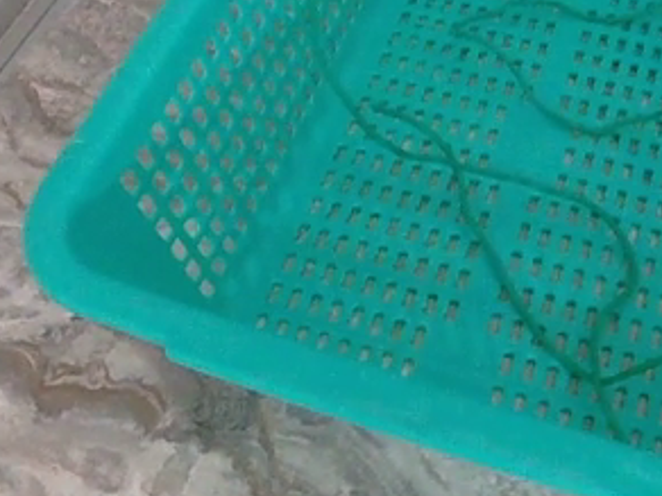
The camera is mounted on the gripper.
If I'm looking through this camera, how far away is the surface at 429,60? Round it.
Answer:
about 43 cm
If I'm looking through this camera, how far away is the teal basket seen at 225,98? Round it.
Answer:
about 35 cm
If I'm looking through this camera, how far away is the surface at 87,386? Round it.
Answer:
about 36 cm
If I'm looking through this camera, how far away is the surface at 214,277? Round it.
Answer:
about 36 cm
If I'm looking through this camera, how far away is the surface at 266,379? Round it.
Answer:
about 24 cm
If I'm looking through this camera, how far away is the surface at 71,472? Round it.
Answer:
about 34 cm
